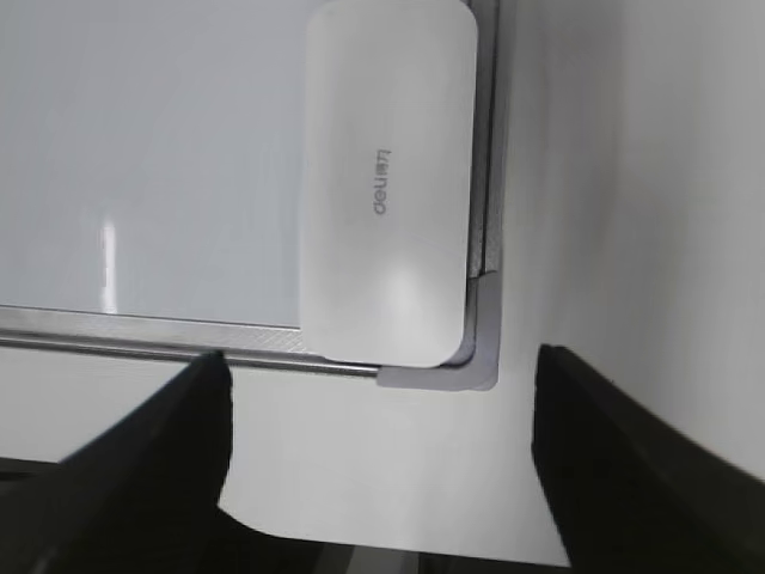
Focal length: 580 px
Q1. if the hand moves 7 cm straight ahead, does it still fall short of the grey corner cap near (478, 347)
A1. yes

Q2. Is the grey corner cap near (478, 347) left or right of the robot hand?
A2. right

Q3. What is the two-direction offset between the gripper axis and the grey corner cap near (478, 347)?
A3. right by 4.0 cm and down by 4.9 cm

